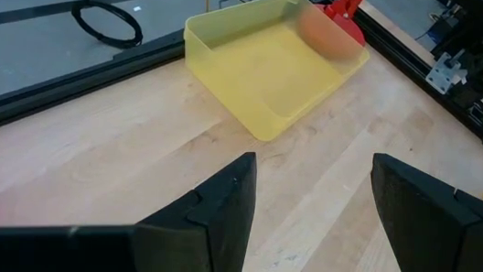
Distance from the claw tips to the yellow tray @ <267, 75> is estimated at 370 millimetres.
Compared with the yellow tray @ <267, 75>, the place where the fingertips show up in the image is lower.
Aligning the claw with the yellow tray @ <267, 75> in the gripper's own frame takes 39 millimetres left and 54 millimetres down.
